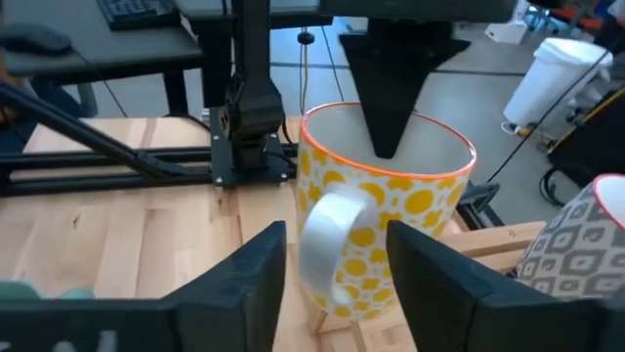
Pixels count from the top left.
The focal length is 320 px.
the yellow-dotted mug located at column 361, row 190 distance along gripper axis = 0.025 meters
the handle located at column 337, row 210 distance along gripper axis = 0.017 meters
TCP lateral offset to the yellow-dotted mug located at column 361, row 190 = right 0.011 meters
